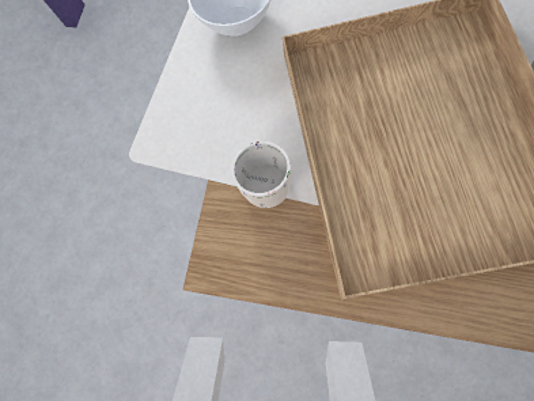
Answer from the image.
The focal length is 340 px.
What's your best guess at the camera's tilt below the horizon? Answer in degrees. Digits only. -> 70
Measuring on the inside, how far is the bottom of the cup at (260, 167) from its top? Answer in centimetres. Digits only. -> 4
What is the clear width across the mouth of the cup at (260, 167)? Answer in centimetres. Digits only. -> 4
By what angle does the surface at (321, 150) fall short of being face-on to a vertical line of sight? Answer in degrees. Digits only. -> 0
